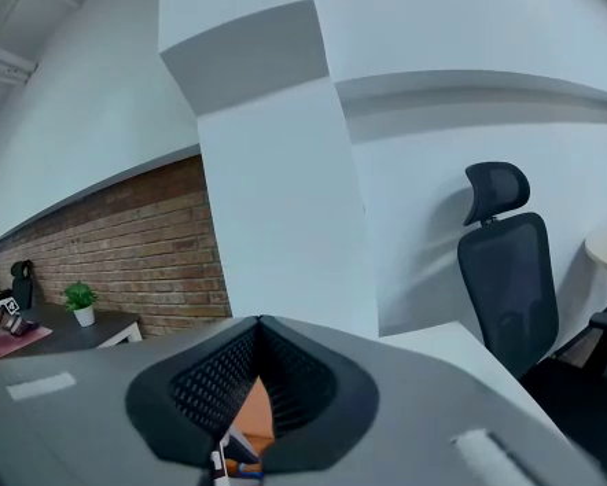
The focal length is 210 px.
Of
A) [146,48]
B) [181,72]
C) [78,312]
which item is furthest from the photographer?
[78,312]

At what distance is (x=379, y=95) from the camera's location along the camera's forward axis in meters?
0.597

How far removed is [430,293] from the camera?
0.760m

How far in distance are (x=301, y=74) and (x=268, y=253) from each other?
48.8cm

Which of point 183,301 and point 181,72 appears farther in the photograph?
point 183,301

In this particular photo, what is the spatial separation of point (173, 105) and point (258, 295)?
0.700m

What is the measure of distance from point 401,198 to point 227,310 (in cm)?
78.9

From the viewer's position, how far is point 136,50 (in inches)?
18.56

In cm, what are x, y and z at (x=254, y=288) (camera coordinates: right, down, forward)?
(-13.5, 13.3, 57.3)

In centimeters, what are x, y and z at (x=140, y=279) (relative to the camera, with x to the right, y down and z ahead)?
(-77.0, 19.9, 81.0)

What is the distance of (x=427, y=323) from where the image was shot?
2.583ft

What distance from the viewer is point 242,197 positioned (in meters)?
0.527

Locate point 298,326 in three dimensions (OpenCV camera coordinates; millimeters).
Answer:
(-2, 40, 98)

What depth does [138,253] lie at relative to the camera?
78.5cm

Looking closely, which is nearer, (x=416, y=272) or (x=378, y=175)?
(x=378, y=175)

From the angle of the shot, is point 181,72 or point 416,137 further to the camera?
point 416,137

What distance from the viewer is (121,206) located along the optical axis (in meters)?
0.745

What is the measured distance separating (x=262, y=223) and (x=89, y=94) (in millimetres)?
1102

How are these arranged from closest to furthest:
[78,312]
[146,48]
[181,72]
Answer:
[181,72], [146,48], [78,312]

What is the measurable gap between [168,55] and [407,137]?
0.775 meters

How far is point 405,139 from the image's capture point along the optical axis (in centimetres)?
65.0

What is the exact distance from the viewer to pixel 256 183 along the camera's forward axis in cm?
51.8

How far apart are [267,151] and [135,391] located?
543 millimetres
